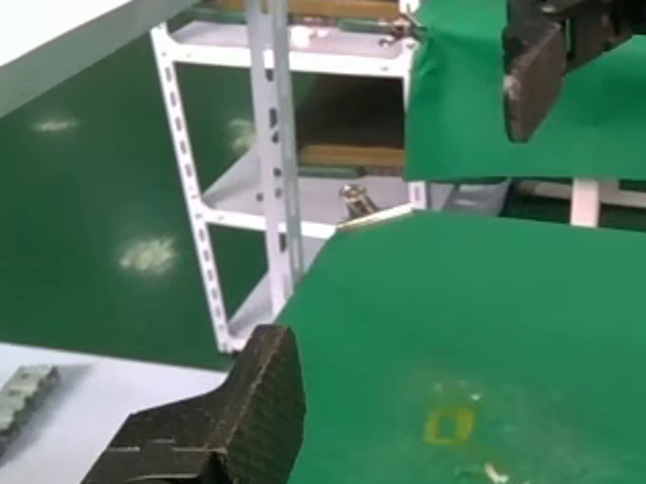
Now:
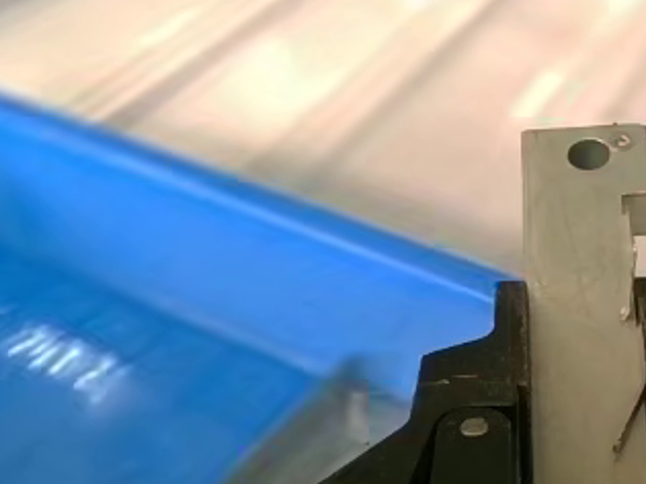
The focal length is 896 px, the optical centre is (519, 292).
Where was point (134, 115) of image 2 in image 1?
out of view
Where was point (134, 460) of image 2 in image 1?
out of view
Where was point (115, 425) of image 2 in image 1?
out of view
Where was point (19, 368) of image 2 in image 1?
out of view
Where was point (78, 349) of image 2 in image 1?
out of view
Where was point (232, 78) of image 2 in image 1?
out of view
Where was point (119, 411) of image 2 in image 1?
out of view
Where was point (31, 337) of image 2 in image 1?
out of view
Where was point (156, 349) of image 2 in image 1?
out of view
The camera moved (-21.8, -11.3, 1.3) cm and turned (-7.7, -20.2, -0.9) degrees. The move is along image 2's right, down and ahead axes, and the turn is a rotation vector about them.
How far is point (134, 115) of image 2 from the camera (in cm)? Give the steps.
In image 1: out of view, so can't triangulate
Depth ≈ 54.0 cm
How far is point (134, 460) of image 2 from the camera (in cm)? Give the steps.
In image 1: out of view, so can't triangulate
Depth ≈ 35.9 cm
